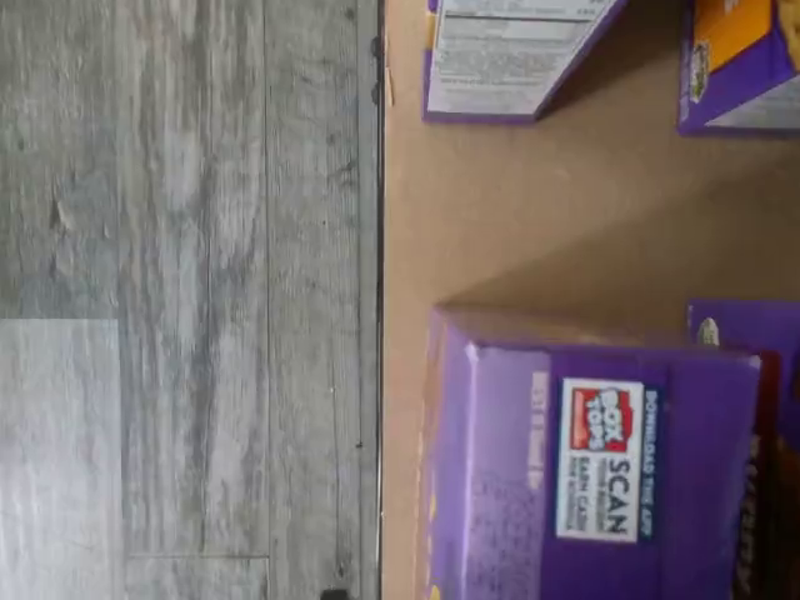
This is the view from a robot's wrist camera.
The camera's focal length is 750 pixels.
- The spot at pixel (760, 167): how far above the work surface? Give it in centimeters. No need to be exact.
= 0
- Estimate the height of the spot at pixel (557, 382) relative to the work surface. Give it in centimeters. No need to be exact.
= 20
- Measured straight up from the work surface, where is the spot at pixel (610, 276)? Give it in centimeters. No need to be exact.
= 0
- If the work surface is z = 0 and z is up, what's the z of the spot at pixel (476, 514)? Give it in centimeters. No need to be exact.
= 20
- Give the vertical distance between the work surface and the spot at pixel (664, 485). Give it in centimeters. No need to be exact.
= 20
